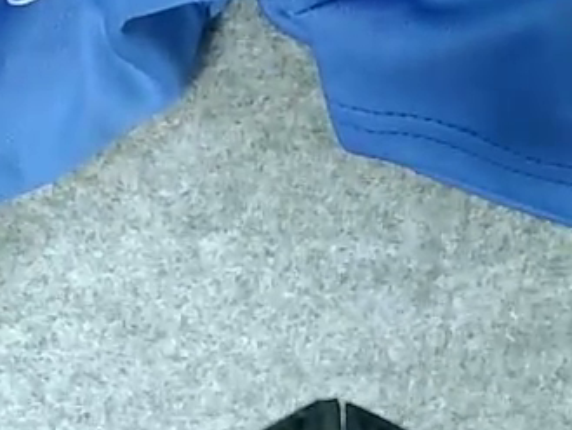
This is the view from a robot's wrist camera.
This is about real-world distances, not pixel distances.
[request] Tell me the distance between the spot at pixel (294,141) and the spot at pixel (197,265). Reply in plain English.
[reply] The estimated distance from the spot at pixel (197,265) to the spot at pixel (294,141) is 4.4 centimetres.
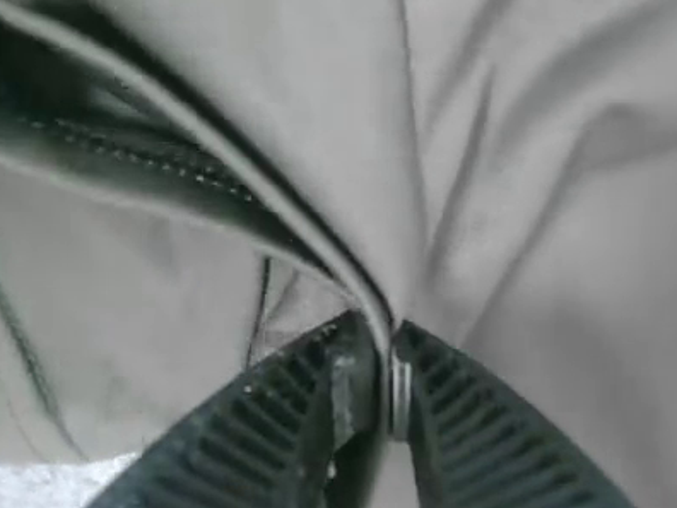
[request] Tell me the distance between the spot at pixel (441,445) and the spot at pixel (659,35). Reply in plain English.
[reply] The estimated distance from the spot at pixel (659,35) to the spot at pixel (441,445) is 8.0 centimetres.
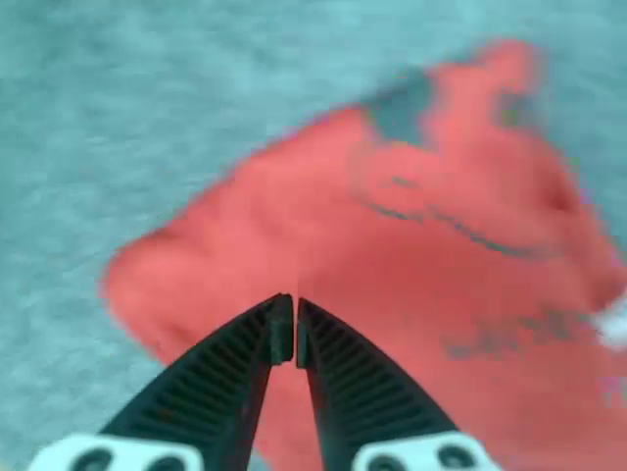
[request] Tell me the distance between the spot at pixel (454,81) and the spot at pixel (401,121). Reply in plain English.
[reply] The estimated distance from the spot at pixel (401,121) to the spot at pixel (454,81) is 2.1 centimetres.
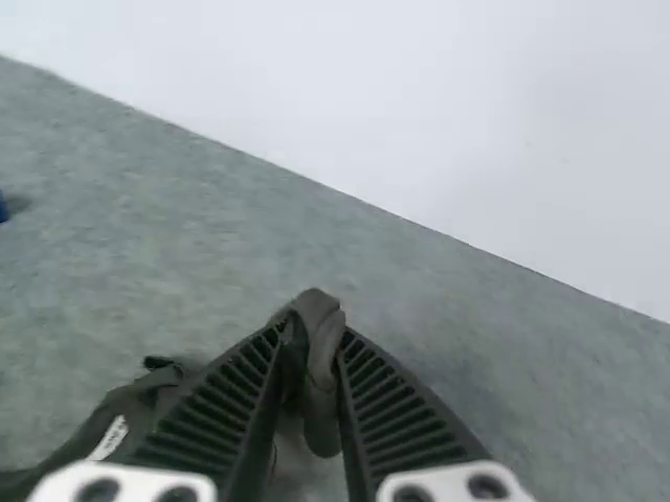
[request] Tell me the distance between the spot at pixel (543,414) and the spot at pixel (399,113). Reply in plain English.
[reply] The estimated distance from the spot at pixel (399,113) to the spot at pixel (543,414) is 27.8 centimetres.
